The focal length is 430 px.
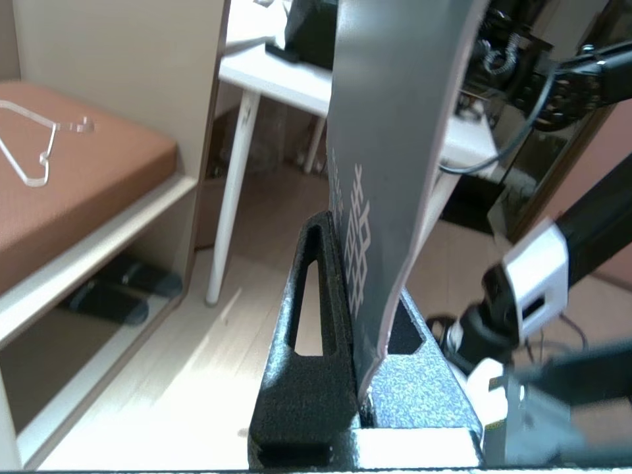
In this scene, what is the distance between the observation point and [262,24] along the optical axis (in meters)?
1.115

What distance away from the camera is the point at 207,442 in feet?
3.226

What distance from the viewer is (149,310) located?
3.709 ft

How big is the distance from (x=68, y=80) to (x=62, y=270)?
1.811 ft

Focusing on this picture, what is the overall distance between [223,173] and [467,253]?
124.9cm

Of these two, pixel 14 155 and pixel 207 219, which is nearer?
pixel 14 155

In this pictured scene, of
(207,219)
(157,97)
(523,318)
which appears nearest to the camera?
(523,318)

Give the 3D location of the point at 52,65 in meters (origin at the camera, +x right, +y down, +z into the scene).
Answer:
(-0.628, -0.409, 0.996)

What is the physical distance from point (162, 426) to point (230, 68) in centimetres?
82.0

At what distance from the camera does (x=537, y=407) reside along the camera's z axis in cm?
29.1

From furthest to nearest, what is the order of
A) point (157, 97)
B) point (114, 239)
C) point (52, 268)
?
point (157, 97)
point (114, 239)
point (52, 268)

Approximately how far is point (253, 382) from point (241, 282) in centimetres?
38.6

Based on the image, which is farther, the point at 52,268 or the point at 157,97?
the point at 157,97

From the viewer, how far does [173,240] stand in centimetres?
117.4

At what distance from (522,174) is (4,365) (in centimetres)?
255.0

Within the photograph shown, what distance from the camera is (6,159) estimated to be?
74.1cm

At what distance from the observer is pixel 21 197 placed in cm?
67.9

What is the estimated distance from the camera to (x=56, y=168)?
76.9cm

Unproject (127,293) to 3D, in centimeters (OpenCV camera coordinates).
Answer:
(-50.5, 15.3, 112.4)

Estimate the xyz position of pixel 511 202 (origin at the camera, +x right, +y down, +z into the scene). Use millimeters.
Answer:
(1101, -194, 2473)

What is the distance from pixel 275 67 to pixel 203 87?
6.59 inches

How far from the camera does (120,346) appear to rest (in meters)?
1.026

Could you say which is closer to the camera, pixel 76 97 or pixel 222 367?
pixel 76 97
